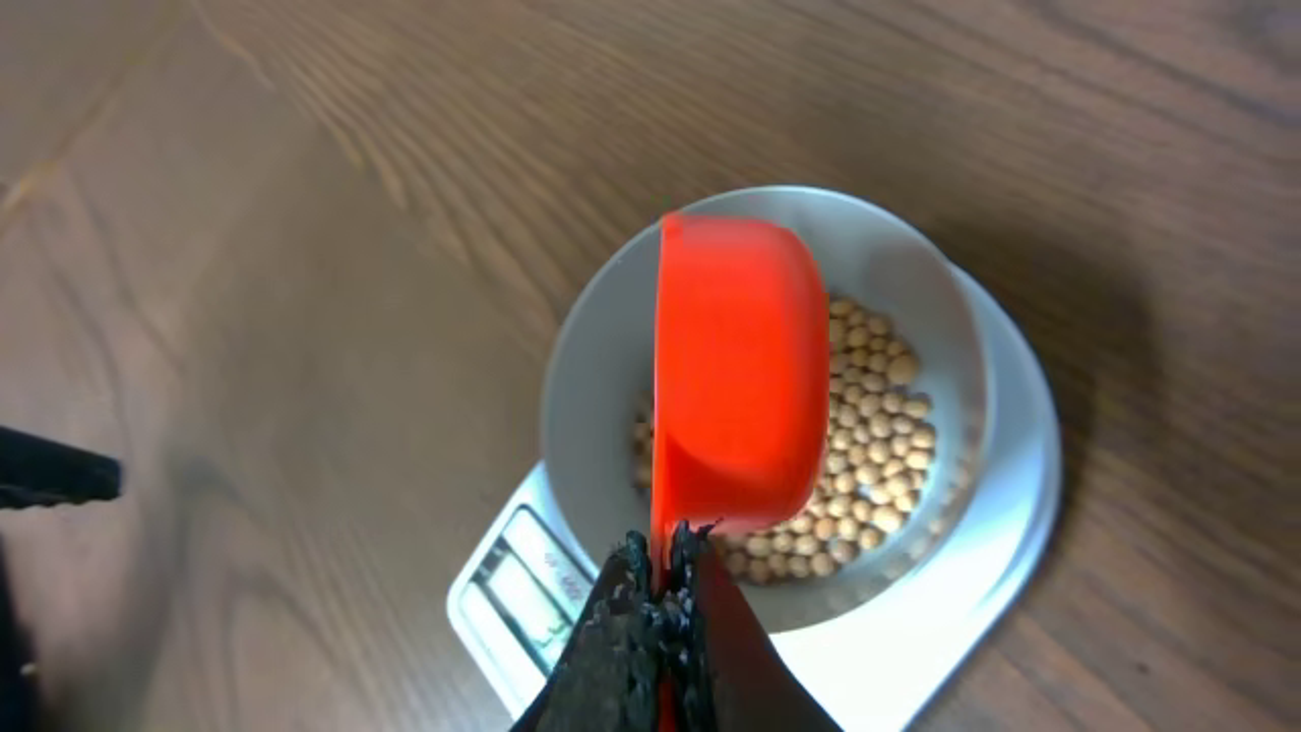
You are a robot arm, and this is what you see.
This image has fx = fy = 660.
In the real world, how wide is the scoop located at <742, 295> in cm?
I'd put it at 2.7 cm.
How long is the scoop located at <742, 295> physically in cm?
Maybe 5.2 cm.
